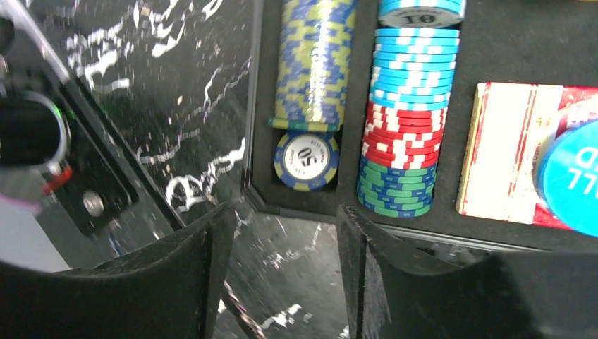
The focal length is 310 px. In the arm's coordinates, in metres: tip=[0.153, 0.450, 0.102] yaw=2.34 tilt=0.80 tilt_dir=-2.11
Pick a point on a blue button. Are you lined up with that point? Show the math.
Blue button: pixel (568, 173)
Where the gripper would land if lowered straight down: (299, 197)
Offset right in the picture ≈ 0.120 m
Offset up in the picture ≈ 0.019 m
Picture right, in the arm's axes = (cos(yaw), sin(yaw)) = (cos(2.34), sin(2.34)) = (-0.696, 0.718)
Picture up, in the arm's axes = (-sin(yaw), cos(yaw)) = (-0.718, -0.696)
Move = offset right × picture right + offset up × picture up = 0.120 × (-0.696, 0.718) + 0.019 × (-0.718, -0.696) = (-0.097, 0.073) m
Goal = tip + move = (0.153, 0.450) + (-0.097, 0.073) = (0.056, 0.523) m
Distance to move = √((-0.097)² + 0.073²) = 0.121 m
Lined up (within 0.02 m)? 0.121 ≥ 0.02, so no
